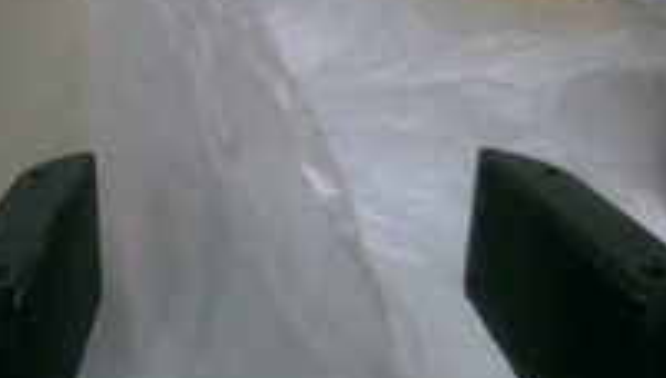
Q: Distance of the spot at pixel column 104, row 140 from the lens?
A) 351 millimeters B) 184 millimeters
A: B
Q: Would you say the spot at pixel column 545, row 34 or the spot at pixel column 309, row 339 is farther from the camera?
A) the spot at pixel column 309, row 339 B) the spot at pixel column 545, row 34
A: B
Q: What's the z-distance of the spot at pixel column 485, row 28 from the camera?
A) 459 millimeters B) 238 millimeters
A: B
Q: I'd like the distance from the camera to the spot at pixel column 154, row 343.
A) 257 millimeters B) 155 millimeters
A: B
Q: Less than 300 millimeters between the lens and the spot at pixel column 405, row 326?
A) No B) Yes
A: B
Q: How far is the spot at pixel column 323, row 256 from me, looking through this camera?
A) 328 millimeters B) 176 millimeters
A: B
